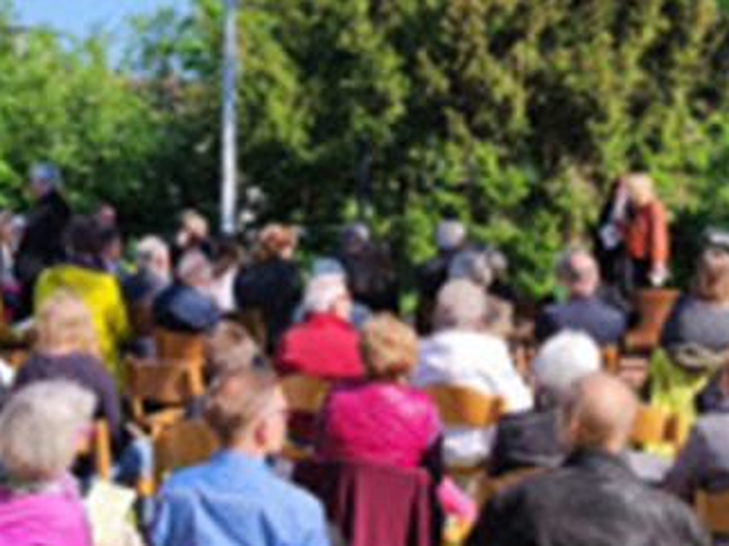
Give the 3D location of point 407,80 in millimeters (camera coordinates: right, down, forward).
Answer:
(484, -2155, 15184)

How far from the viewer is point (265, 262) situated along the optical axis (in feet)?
30.7

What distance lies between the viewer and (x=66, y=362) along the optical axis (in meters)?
5.98

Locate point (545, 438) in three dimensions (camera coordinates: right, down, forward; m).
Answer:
(0.68, 0.62, 5.02)

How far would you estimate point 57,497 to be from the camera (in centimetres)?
403

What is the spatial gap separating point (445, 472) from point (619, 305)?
147 inches

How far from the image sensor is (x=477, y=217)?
14172mm

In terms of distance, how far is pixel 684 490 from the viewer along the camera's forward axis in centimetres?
462

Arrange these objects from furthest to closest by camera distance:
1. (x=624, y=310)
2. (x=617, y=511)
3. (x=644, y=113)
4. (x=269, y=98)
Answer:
(x=269, y=98)
(x=644, y=113)
(x=624, y=310)
(x=617, y=511)

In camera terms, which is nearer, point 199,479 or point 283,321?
point 199,479

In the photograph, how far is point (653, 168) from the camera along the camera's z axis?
1414 cm

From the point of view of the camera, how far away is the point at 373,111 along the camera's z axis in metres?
15.6

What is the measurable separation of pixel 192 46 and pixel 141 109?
10725 millimetres

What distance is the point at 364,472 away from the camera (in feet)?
14.9

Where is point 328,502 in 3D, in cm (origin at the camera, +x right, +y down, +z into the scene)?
(-12, 77, 455)

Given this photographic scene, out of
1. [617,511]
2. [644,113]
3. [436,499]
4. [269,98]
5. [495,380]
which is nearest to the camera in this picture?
[617,511]

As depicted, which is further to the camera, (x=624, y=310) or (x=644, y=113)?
(x=644, y=113)

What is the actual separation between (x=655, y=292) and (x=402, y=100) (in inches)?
266

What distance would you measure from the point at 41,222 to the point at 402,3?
6.29 m

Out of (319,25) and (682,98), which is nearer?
(682,98)

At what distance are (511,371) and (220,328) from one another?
1.37 metres

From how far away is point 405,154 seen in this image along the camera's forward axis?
15872mm

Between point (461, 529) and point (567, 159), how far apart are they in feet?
30.0
